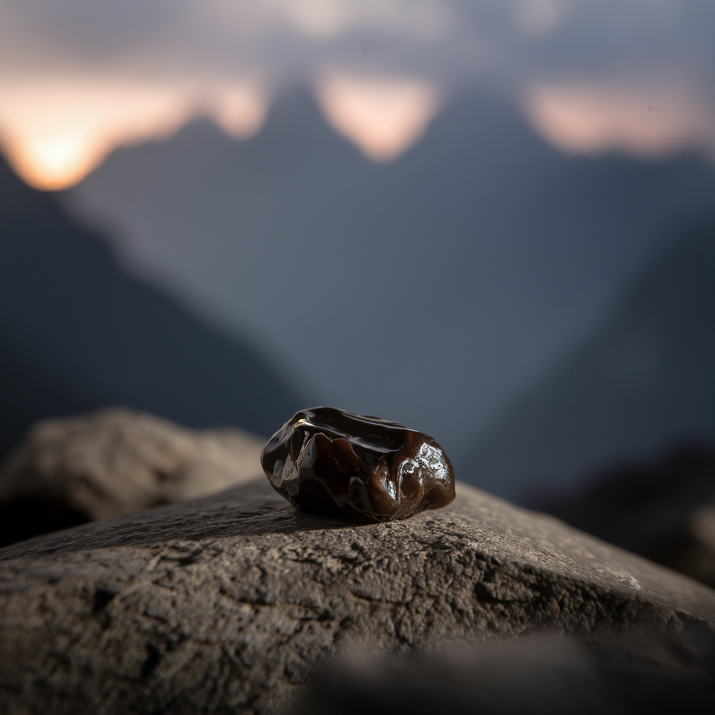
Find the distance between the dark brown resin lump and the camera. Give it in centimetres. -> About 14.5 cm.
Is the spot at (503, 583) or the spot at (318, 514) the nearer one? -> The spot at (503, 583).
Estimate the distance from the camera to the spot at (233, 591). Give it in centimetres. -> About 12.7 cm.
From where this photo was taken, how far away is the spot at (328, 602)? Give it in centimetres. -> About 12.7 cm.
